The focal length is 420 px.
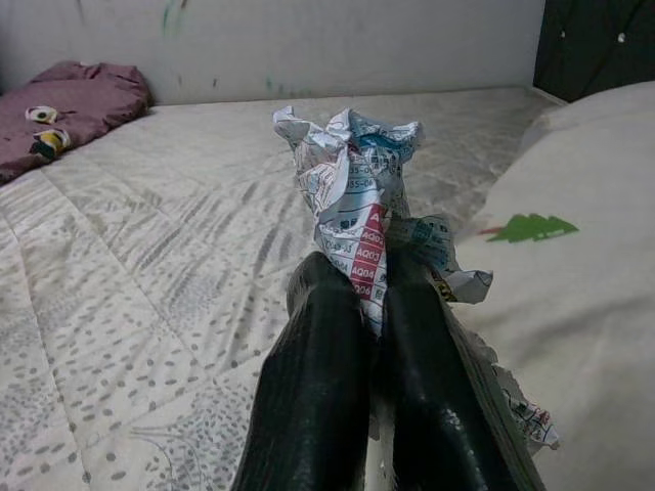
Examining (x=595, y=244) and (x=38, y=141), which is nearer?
(x=595, y=244)

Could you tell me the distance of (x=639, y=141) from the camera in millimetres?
307

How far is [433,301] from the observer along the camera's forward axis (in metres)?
0.07

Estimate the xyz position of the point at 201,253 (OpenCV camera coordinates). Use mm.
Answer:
(-157, 14, 524)

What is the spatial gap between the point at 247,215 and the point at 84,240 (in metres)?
0.23

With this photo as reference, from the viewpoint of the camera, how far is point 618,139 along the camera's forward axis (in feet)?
1.06

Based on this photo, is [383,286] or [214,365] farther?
[214,365]

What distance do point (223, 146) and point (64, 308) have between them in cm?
57.3

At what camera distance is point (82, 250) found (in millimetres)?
556

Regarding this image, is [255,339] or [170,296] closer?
[255,339]

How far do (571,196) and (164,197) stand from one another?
1.991ft

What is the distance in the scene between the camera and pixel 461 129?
0.93 meters

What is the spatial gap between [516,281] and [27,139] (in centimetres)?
114.3

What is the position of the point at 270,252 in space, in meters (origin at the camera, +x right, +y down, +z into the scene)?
(-0.068, 0.013, 0.515)

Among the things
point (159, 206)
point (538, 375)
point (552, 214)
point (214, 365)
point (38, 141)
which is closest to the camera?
point (538, 375)

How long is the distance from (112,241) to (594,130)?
57.4 centimetres

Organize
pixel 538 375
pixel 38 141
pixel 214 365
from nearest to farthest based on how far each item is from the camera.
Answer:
pixel 538 375 < pixel 214 365 < pixel 38 141

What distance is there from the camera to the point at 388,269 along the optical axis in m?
0.08

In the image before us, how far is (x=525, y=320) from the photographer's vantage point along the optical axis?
0.721ft

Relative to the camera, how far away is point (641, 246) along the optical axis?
0.22m

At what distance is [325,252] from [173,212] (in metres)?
0.61

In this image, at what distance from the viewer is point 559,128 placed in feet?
1.36

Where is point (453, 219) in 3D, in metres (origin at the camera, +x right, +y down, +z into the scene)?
(0.175, -0.031, 0.571)
